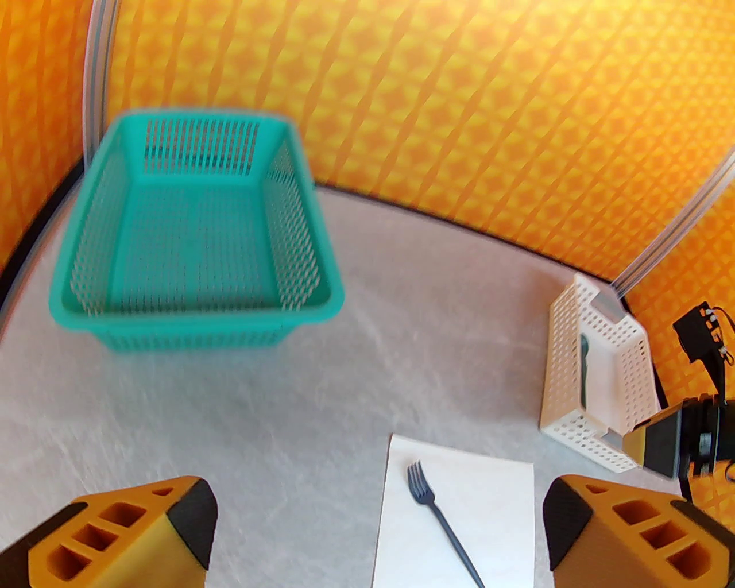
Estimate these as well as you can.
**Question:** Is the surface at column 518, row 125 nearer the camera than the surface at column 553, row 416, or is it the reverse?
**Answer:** The surface at column 553, row 416.

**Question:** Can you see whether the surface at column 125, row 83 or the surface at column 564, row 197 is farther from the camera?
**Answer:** The surface at column 564, row 197.

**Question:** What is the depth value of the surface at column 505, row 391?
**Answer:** 18.9 inches.

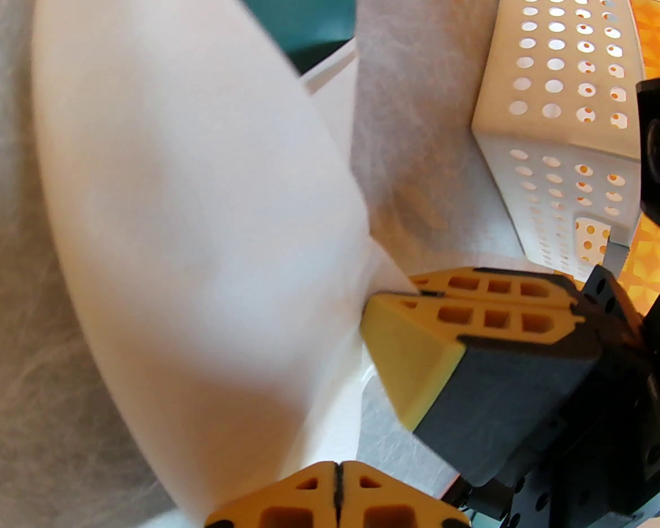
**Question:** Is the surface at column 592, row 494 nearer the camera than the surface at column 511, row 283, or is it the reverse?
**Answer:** The surface at column 592, row 494.

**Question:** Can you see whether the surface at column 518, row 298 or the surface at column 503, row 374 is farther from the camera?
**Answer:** The surface at column 518, row 298.

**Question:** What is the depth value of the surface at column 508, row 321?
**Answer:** 3.7 inches.

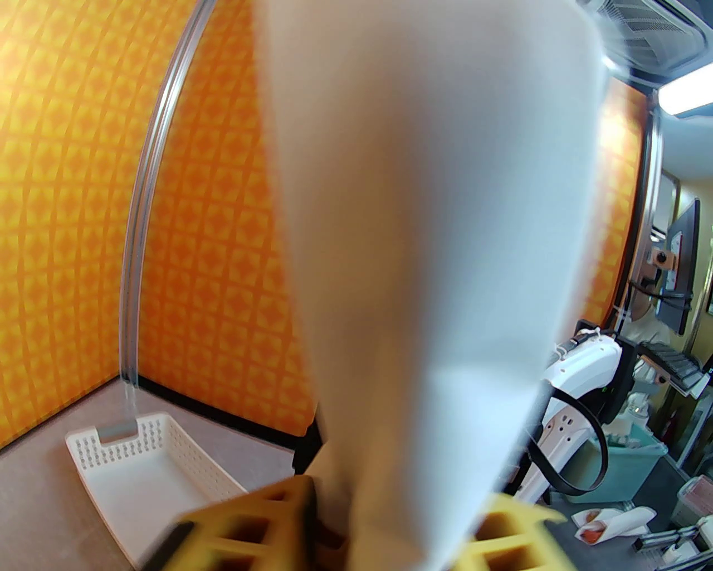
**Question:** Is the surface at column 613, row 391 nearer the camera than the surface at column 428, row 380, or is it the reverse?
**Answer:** The surface at column 428, row 380.

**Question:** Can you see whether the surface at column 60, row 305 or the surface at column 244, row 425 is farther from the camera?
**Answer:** The surface at column 244, row 425.

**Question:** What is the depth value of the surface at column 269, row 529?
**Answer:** 2.5 inches.

